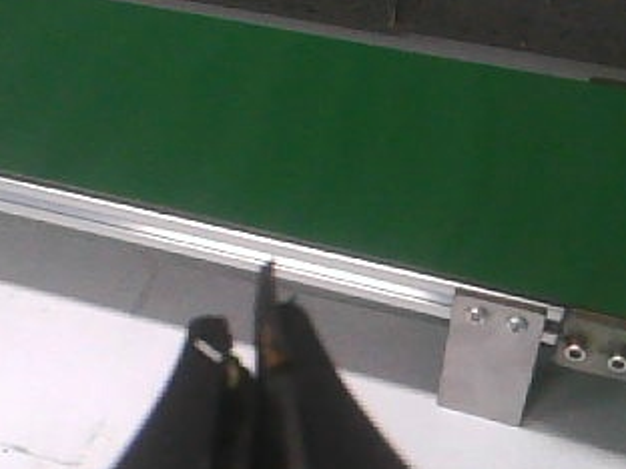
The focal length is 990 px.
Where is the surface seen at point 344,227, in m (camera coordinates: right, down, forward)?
(0.013, -0.003, 0.405)

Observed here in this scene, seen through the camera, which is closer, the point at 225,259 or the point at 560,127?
the point at 225,259

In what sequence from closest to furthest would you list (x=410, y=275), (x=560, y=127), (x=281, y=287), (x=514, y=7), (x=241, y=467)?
1. (x=241, y=467)
2. (x=410, y=275)
3. (x=281, y=287)
4. (x=560, y=127)
5. (x=514, y=7)

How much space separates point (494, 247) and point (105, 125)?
0.181 meters

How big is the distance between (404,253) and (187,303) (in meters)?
0.121

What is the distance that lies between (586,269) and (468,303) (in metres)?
0.048

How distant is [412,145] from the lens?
1.456 feet

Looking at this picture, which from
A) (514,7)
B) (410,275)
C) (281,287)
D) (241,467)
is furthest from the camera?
(514,7)

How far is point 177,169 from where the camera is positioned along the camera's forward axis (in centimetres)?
42.6

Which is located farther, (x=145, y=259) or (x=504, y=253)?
(x=145, y=259)

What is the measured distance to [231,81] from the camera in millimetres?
472

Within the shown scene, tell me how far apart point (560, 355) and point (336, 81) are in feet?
0.548

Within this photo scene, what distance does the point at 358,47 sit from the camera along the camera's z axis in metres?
0.495

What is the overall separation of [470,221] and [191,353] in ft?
1.044

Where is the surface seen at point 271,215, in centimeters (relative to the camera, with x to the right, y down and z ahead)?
(-1.7, -0.8, 40.8)

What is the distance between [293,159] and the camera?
1.424 feet

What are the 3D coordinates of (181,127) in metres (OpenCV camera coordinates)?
(-0.060, -0.049, 0.447)

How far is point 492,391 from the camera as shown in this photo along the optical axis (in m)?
0.417

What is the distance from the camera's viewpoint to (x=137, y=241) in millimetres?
420

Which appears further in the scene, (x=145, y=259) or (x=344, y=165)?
(x=145, y=259)

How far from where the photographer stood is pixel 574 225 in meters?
0.411

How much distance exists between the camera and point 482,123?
0.457m

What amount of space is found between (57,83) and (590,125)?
250mm
